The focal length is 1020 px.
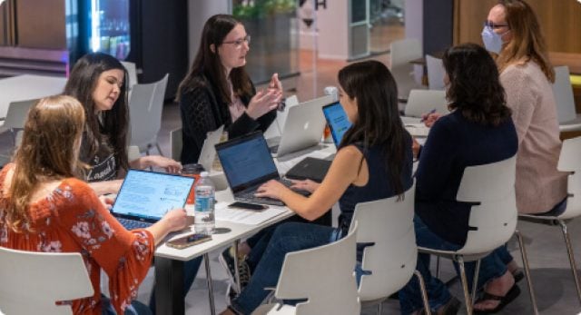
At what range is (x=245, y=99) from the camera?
538 cm

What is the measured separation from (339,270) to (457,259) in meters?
1.26

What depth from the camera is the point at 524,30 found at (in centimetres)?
504

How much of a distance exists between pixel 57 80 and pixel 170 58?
3.11 metres

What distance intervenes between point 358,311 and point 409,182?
74 cm

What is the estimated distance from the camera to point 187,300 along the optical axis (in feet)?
16.7

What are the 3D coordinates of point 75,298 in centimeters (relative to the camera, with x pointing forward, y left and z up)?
(326, 69, -45)

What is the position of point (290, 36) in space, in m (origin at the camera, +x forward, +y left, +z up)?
(12.59, -0.01, 1.49)

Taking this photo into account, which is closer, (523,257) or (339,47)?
(523,257)

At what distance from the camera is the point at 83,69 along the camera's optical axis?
14.1 ft

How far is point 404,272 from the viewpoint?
12.9 feet

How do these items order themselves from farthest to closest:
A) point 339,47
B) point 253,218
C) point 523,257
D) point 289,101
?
point 339,47, point 289,101, point 523,257, point 253,218

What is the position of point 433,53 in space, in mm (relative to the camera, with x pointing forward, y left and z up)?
(9039, -1265, 924)

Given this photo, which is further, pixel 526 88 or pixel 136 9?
pixel 136 9

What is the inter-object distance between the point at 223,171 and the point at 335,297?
104cm

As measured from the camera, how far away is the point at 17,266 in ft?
10.6

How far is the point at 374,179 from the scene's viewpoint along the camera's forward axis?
3900mm

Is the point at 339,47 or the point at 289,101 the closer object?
the point at 289,101

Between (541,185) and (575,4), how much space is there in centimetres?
477

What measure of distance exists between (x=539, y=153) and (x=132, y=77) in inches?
155

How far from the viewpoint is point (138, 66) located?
10.5m

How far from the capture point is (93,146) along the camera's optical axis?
14.2ft

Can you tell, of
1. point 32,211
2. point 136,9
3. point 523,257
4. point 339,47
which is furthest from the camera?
point 339,47
